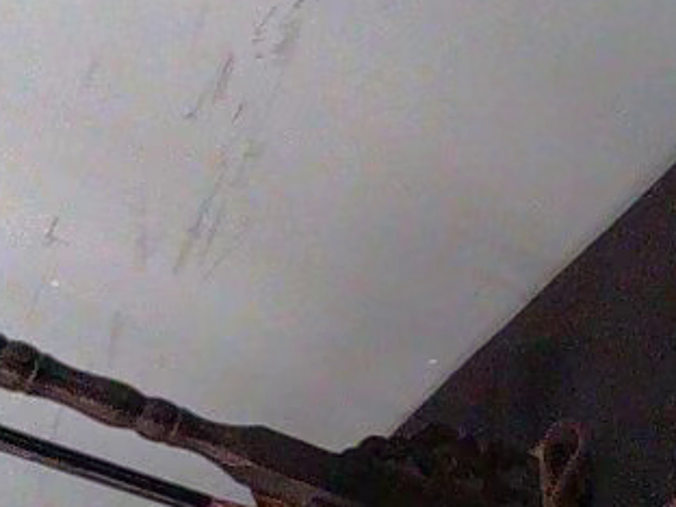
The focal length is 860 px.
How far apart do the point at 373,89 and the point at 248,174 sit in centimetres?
7.6

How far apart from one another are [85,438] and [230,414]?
0.107 metres

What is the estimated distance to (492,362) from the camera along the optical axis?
434mm

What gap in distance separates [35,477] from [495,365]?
0.360 m

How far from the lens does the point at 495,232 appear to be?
1.335 feet

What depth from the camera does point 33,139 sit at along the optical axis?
400 mm

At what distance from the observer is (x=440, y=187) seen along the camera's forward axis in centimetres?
39.1

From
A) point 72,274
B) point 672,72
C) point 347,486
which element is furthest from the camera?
point 72,274

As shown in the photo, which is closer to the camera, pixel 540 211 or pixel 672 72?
pixel 672 72

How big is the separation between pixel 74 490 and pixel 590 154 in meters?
0.449

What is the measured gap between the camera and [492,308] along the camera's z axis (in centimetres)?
44.5

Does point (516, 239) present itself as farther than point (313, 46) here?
Yes

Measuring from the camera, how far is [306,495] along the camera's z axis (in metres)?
0.260

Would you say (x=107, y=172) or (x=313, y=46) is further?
(x=107, y=172)

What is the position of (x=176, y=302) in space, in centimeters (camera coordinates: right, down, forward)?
(-8.4, 2.7, 46.9)

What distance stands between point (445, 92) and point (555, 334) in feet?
0.406

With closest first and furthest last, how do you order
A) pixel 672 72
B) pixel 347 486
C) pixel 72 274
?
pixel 347 486, pixel 672 72, pixel 72 274

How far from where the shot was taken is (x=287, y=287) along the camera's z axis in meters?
0.451

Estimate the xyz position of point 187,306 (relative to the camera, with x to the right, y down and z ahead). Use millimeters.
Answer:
(-79, 29, 470)

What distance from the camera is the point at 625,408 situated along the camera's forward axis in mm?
317

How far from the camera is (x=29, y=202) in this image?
1.407 feet

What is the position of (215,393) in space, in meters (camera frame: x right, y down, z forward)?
(-0.072, 0.085, 0.525)

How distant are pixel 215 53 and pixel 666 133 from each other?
19.0 centimetres
